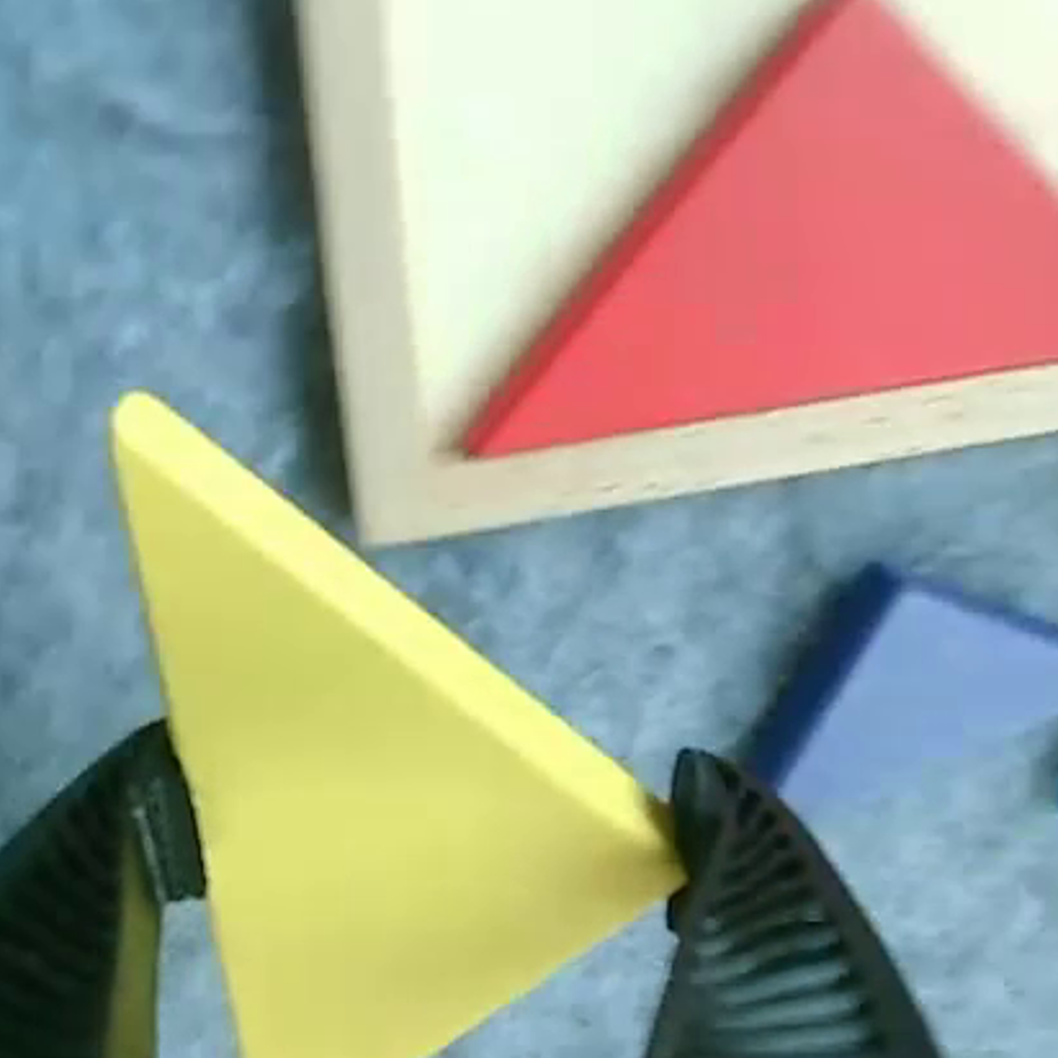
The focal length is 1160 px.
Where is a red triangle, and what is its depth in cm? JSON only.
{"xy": [850, 240], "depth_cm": 14.1}
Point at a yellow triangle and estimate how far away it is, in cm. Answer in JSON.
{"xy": [438, 809], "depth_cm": 10.9}
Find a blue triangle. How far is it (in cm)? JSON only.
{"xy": [920, 673], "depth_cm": 16.1}
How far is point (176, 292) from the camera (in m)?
0.144
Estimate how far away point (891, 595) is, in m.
0.159
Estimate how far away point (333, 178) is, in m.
0.135
